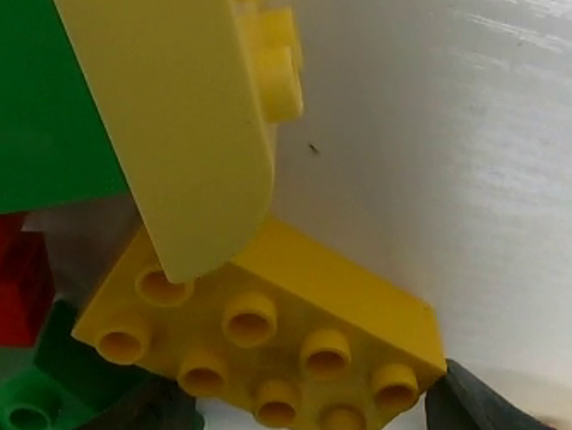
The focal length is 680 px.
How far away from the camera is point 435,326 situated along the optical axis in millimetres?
133

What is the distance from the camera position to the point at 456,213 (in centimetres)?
12.6

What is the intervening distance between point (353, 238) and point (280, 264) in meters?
0.021

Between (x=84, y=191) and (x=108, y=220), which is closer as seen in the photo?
(x=84, y=191)

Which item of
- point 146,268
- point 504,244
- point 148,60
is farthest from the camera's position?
point 504,244

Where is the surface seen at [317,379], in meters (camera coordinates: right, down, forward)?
(0.006, 0.029, 0.117)

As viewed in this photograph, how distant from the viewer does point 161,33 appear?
7.5cm

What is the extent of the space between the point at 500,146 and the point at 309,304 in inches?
1.73

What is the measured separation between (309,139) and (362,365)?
42 mm

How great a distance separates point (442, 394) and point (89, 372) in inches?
2.75

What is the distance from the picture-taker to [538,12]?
0.347 feet

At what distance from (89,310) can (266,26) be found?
0.197 ft

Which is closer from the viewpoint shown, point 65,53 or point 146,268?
point 65,53

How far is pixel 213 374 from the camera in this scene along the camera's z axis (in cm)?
12.4

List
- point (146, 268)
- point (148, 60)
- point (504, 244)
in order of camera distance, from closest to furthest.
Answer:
point (148, 60) → point (146, 268) → point (504, 244)

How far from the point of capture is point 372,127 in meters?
0.117

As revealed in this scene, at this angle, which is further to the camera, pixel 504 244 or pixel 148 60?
pixel 504 244

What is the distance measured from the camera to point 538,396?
15.5 centimetres

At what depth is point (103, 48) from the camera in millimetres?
76

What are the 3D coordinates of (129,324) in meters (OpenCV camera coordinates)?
(-0.026, 0.019, 0.114)

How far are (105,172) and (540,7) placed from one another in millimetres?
70

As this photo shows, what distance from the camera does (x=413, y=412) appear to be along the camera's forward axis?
158 mm

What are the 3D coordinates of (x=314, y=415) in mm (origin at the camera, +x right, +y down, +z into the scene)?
(6, 39, 128)
